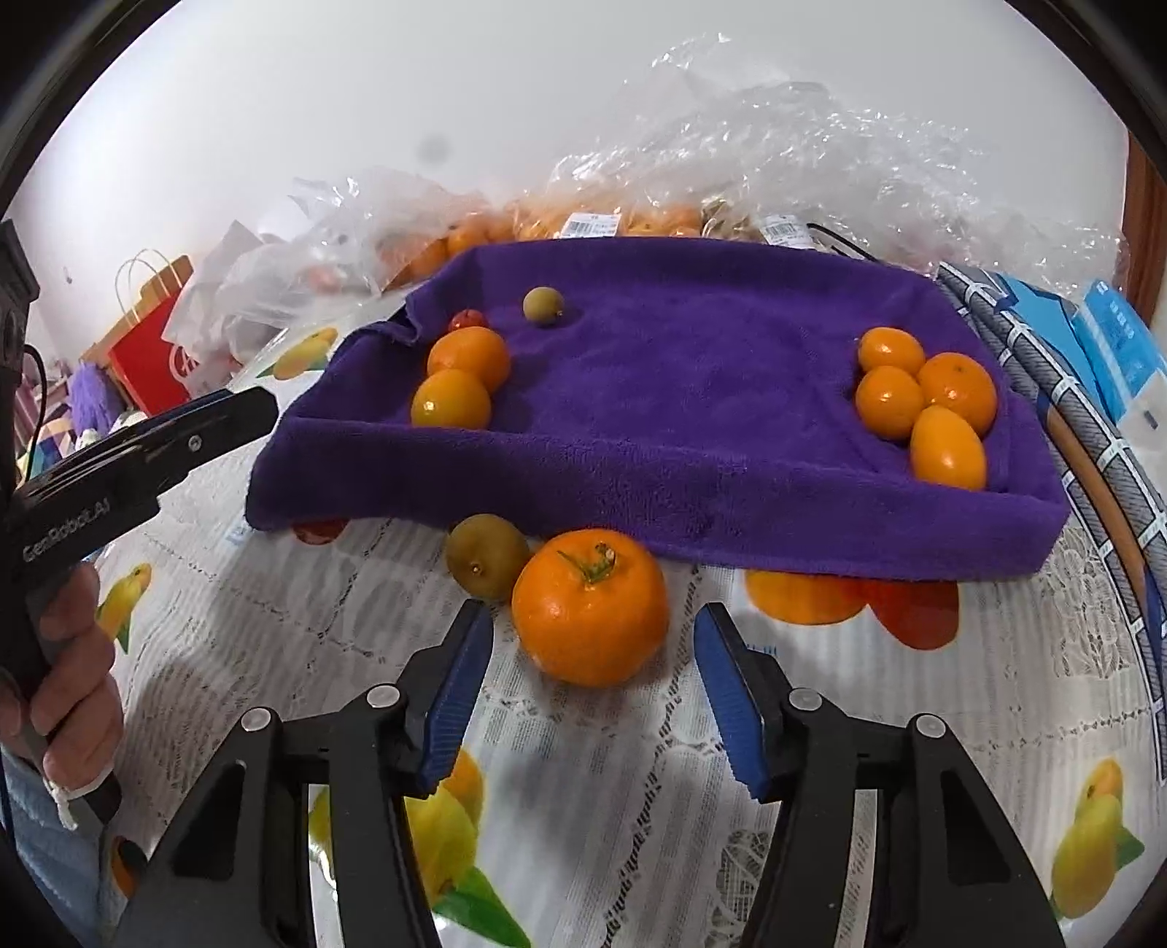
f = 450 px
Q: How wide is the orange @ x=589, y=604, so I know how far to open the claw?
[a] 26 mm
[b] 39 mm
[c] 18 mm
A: b
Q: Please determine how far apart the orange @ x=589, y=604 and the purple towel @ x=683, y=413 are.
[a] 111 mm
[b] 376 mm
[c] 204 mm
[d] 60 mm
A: a
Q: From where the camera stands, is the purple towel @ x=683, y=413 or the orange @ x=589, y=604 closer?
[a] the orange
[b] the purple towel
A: a
